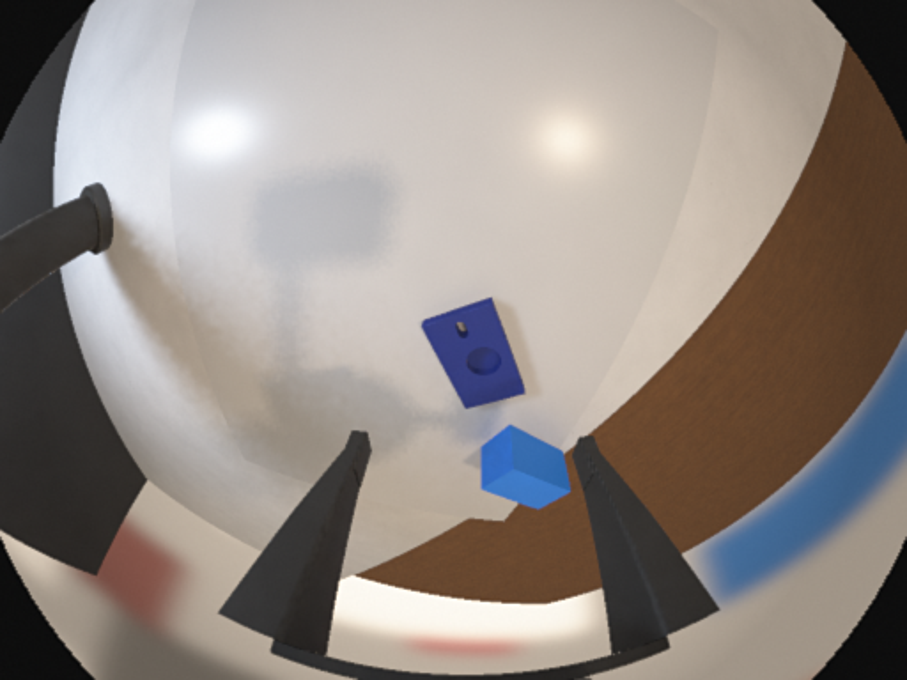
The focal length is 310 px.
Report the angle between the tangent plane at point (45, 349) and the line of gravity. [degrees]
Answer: 0
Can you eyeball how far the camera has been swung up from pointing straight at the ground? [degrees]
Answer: 33
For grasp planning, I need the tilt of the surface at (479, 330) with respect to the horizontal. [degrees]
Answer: 1
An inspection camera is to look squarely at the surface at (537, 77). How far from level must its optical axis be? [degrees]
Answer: 90
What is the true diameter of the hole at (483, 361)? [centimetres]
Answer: 2.6
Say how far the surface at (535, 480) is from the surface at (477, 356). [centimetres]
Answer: 12.3
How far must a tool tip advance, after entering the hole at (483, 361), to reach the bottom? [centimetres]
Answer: 0.7
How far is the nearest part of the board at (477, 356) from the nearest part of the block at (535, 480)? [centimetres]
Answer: 4.1
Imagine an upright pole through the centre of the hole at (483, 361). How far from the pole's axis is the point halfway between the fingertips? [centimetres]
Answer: 1.1
